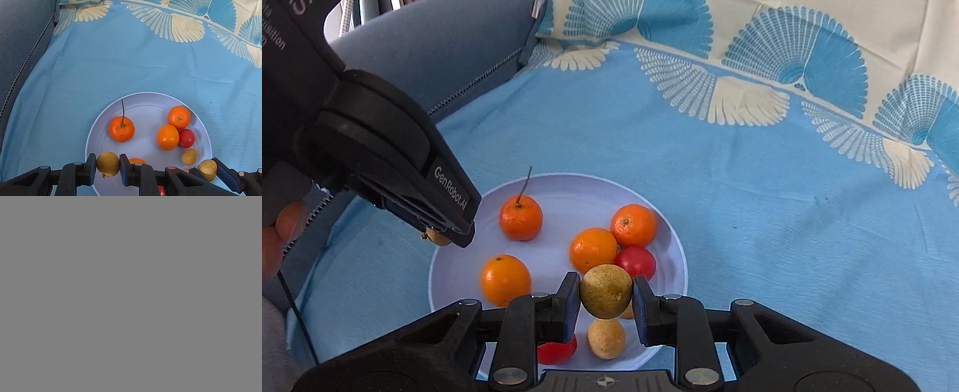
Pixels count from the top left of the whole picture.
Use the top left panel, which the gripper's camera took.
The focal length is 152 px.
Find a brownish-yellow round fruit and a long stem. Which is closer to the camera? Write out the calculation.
Brownish-yellow round fruit: at (107, 163), depth ≈ 12.6 cm
Long stem: at (123, 112), depth ≈ 23.0 cm
Compare the depths: 12.6 < 23.0
Closer: brownish-yellow round fruit
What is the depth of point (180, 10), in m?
0.337
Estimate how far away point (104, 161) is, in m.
0.127
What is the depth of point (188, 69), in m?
0.279
